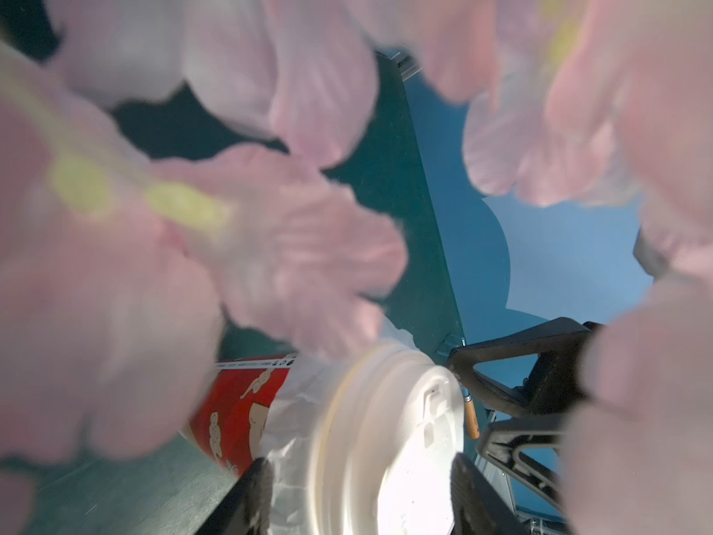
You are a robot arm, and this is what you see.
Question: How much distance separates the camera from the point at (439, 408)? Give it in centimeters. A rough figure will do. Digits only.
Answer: 11

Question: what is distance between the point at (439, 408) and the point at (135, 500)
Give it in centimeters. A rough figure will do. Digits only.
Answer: 22

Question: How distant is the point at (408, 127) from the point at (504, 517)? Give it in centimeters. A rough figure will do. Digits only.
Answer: 52

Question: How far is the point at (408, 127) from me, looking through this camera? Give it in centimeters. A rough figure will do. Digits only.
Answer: 50

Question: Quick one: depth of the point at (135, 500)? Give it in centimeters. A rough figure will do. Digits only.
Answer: 19

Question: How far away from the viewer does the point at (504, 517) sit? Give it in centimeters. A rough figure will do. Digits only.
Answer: 6

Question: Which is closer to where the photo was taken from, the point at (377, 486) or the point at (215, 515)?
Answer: point at (215, 515)

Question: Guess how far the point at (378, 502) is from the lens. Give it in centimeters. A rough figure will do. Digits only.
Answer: 9

